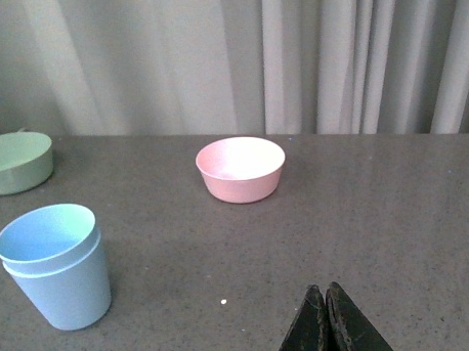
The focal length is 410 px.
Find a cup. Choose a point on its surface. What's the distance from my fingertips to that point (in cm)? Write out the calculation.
Where the fingertips would meet: at (322, 294), depth ≈ 10.0 cm
Cup: at (56, 239), depth ≈ 37.4 cm
Forward = object depth - fingertip depth = 37.4 - 10.0 = 27.4 cm
Right of the fingertips ≈ -22.3 cm
Down from the fingertips ≈ 1.1 cm
Straight-line distance = √(forward² + right² + down²) = √(27.4² + (-22.3)² + 1.1²) = 35.3 cm
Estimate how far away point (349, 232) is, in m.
0.490
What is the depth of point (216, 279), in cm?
42.3
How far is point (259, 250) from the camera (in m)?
0.462
